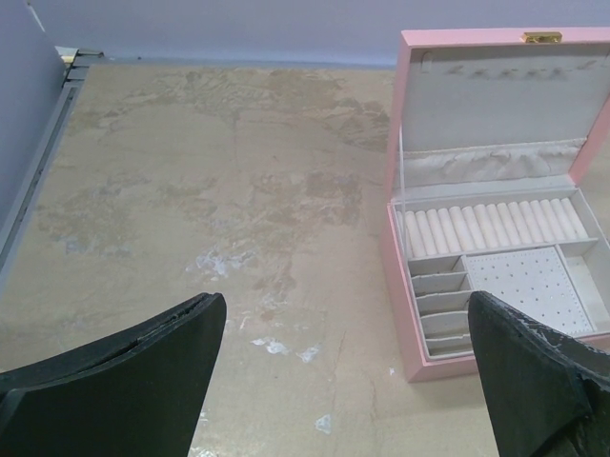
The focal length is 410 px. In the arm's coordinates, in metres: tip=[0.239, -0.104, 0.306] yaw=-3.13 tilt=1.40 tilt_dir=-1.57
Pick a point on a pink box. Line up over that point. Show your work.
Pink box: at (507, 105)
Spot straight below the gripper: (331, 420)
Offset right in the picture ≈ 0.153 m
Offset up in the picture ≈ 0.253 m
Picture right, in the arm's axes = (cos(yaw), sin(yaw)) = (cos(-3.13), sin(-3.13)) = (-1.000, -0.012)
Picture up, in the arm's axes = (-sin(yaw), cos(yaw)) = (0.012, -1.000)
Move = offset right × picture right + offset up × picture up = 0.153 × (-1.000, -0.012) + 0.253 × (0.012, -1.000) = (-0.150, -0.255) m
Target = tip + move = (0.239, -0.104) + (-0.150, -0.255) = (0.089, -0.359) m
Length of the move = √((-0.150)² + (-0.255)²) = 0.296 m
Lined up already (within 0.02 m)? 0.296 ≥ 0.02, so no
